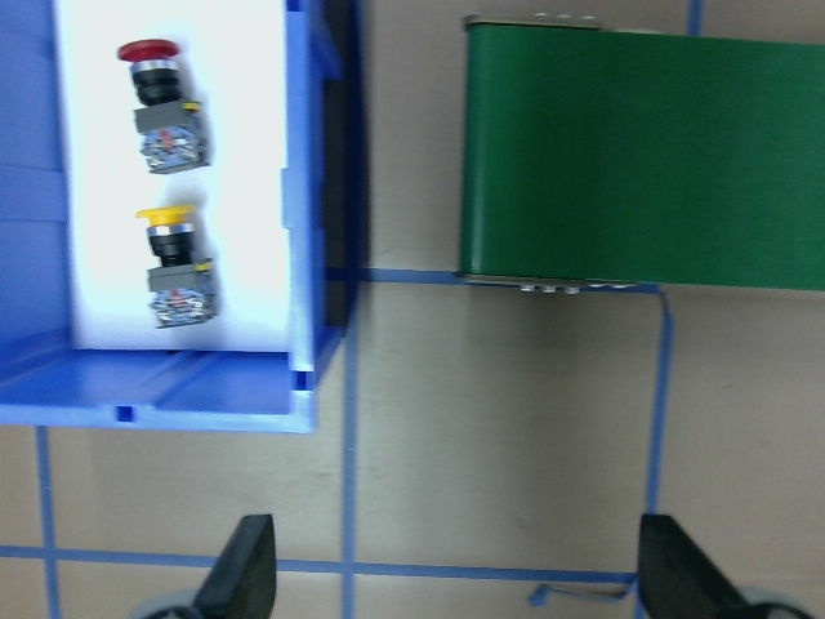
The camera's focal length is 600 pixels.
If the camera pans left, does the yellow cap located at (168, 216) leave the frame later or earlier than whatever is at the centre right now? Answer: later
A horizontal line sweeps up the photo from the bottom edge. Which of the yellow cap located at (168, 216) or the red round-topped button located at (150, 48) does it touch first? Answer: the yellow cap
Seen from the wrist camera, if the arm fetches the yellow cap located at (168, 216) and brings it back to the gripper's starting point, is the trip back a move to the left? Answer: no
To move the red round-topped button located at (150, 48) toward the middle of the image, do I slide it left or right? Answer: right
